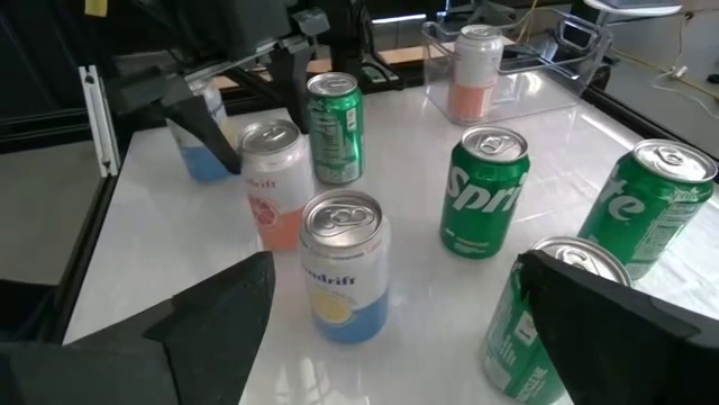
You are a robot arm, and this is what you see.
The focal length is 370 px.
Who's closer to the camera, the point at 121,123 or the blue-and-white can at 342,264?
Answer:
The blue-and-white can at 342,264 is closer to the camera.
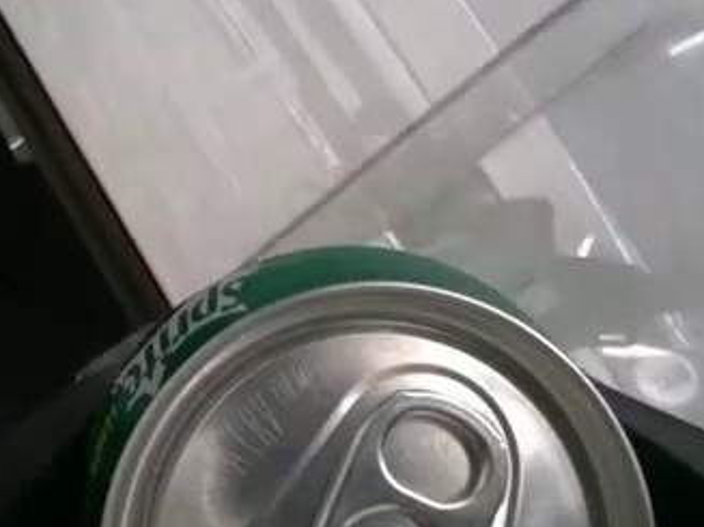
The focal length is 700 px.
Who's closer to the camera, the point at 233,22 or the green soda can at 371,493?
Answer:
The green soda can at 371,493 is closer to the camera.
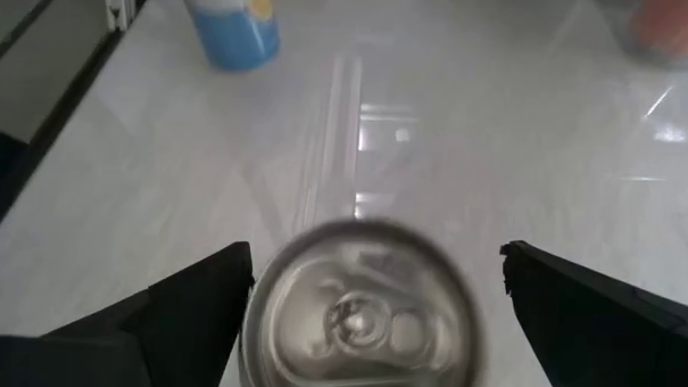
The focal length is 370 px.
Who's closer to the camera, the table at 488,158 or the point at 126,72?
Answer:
The table at 488,158 is closer to the camera.
